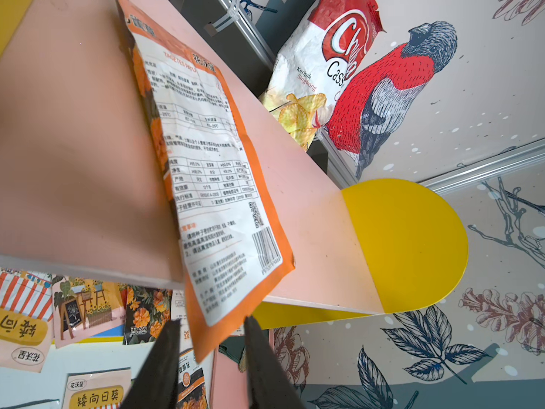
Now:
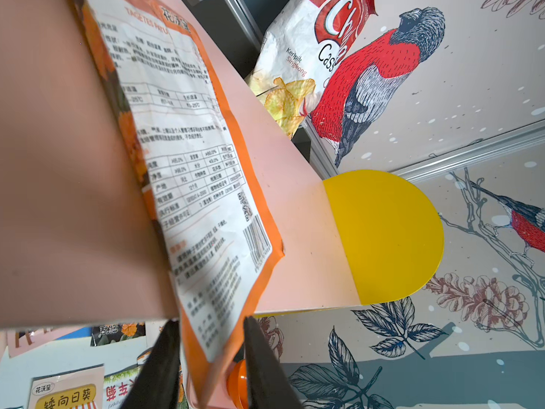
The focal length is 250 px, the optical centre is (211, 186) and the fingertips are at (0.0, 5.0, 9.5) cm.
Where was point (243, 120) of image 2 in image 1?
[258, 140]
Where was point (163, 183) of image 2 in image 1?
[180, 176]
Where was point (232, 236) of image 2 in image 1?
[241, 236]
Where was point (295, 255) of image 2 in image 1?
[307, 259]
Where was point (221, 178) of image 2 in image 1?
[233, 186]
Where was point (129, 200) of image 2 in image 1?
[153, 185]
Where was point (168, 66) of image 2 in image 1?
[193, 94]
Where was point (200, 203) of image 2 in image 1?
[212, 201]
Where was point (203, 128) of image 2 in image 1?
[220, 144]
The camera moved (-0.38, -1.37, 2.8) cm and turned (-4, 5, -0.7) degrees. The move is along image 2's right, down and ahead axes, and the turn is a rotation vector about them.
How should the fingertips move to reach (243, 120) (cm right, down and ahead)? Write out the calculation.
In image 1: (258, 140)
Lens distortion: small
Without the rotation = (258, 140) rotated by (4, -5, 0.7) degrees = (237, 123)
Shift in x = 237 − 243 = -6 px, too small to triangulate
Depth ≈ 20.4 cm
Right of the camera ≈ 2.6 cm
Down from the camera ≈ -5.0 cm
From the fingertips = (right, down, depth) − fingertips = (2.6, -5.0, 20.4) − (0.0, 5.0, 9.5) = (2.6, -10.0, 10.9) cm
Is that point where the fingertips would close? no
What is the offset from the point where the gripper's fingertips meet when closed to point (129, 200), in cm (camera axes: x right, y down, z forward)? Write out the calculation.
In image 1: (153, 185)
Lens distortion: small
Without the rotation = (153, 185) rotated by (4, -5, 0.7) degrees = (129, 166)
Shift in y = 166 − 200 = -34 px
Pixels from centre = 166 − 186 = -20 px
Depth = (focal length × move down − pixels from centre × move ahead) / shift = (250 × (-1.37) − (-20) × 2.8) / (-34) = (-342.5 − (-56)) / (-34) = -286.5 / (-34) = 8.4 cm
Right of the camera = (x − centre x) × depth / focal length = (129 − 211) × 8.4 / 250 = -2.8 cm
Down from the camera = (y − centre y) × depth / focal length = (200 − 186) × 8.4 / 250 = 0.5 cm
From the fingertips = (right, down, depth) − fingertips = (-2.8, 0.5, 8.4) − (0.0, 5.0, 9.5) = (-2.8, -4.5, -1.1) cm
Is that point where the fingertips would close? no
